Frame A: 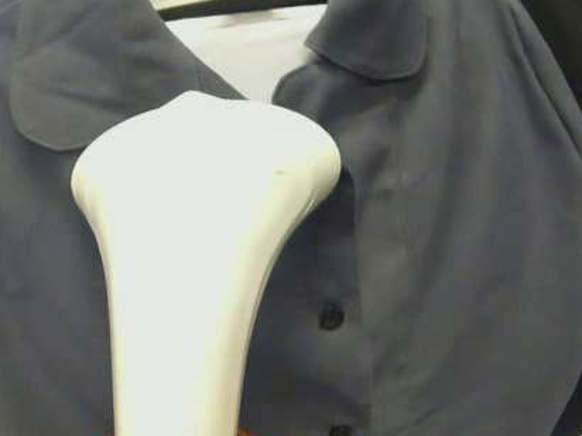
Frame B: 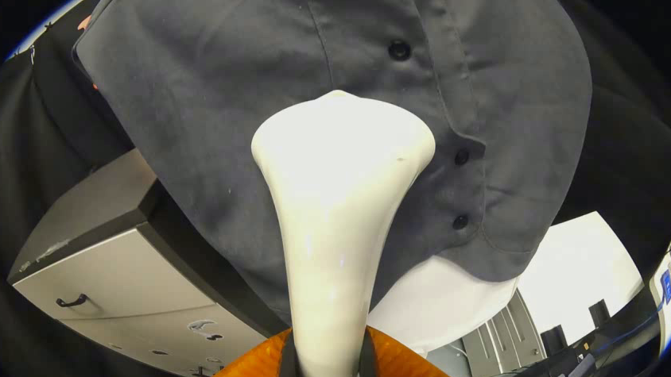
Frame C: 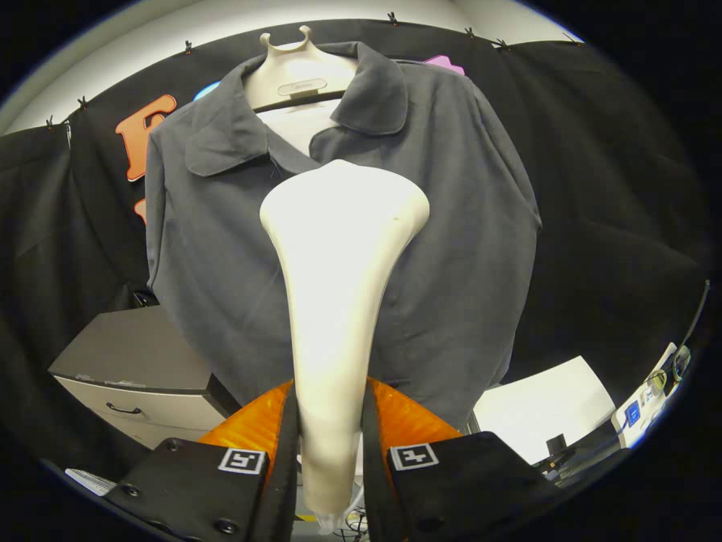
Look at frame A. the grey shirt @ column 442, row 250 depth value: 27.1 cm
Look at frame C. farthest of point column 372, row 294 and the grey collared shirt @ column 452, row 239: the grey collared shirt @ column 452, row 239
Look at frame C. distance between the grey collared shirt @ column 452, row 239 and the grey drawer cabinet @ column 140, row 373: 53.6 cm
